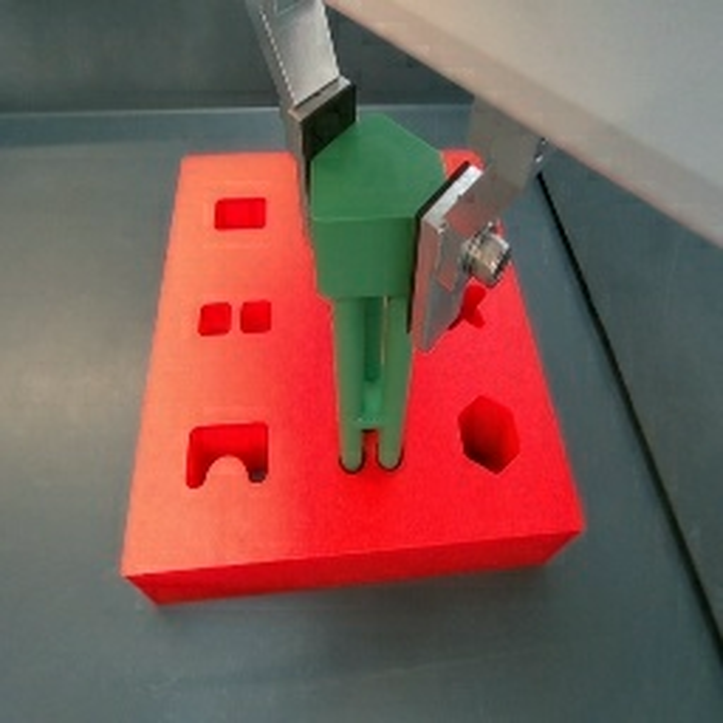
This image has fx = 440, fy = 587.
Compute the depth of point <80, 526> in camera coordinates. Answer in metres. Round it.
0.26
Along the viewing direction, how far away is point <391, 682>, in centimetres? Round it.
24
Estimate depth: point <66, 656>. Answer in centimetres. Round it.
23
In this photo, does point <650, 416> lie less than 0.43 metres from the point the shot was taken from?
Yep.
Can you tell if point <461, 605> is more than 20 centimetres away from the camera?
Yep.
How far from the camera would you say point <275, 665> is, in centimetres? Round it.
24
